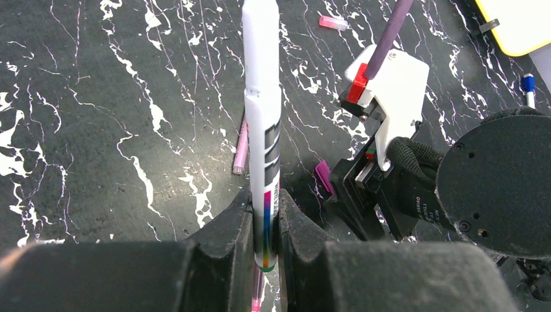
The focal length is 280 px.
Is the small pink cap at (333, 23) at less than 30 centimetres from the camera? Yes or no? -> no
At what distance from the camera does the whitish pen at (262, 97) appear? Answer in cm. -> 7.1 centimetres
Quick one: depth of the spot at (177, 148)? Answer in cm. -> 28.2 centimetres
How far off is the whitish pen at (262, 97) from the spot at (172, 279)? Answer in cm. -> 5.0 centimetres
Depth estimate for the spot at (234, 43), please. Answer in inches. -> 13.0 inches
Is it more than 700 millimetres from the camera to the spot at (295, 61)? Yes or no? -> no
